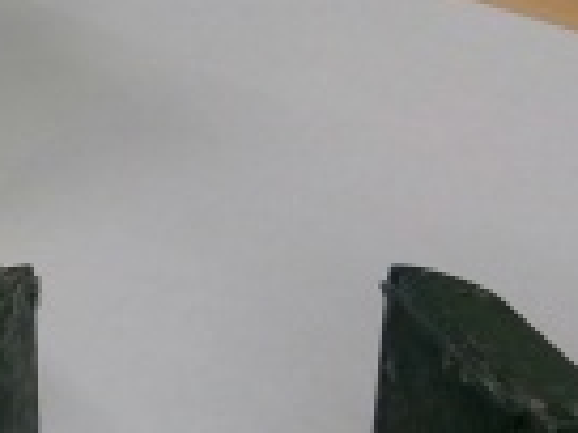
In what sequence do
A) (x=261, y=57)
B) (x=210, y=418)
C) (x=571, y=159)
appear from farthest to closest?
1. (x=261, y=57)
2. (x=571, y=159)
3. (x=210, y=418)

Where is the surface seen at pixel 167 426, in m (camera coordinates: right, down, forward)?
(-0.040, 0.069, 0.296)

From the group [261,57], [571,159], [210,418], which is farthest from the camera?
[261,57]

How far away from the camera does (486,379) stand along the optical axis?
83 millimetres

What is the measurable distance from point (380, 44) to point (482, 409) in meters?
0.361

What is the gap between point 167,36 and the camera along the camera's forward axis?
45.5cm

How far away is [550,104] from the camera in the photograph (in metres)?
0.391

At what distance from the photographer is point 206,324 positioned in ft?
1.067

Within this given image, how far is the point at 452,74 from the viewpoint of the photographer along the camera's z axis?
0.411 m

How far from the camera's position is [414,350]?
0.097 m

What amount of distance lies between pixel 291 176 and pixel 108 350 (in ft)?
0.346

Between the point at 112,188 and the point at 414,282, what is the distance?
0.292m

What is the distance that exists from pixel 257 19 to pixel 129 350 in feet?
0.657

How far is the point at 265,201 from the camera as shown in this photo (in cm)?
36.7

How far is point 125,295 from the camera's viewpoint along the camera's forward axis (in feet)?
1.110

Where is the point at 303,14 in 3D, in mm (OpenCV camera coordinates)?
(5, -95, 454)

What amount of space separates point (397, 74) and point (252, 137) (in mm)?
70

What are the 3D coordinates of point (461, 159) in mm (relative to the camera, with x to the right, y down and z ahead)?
(64, -21, 373)

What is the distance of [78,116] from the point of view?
1.365 feet

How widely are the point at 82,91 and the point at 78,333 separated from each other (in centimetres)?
14.6

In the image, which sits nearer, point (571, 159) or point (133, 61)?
point (571, 159)

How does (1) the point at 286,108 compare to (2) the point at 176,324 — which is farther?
(1) the point at 286,108
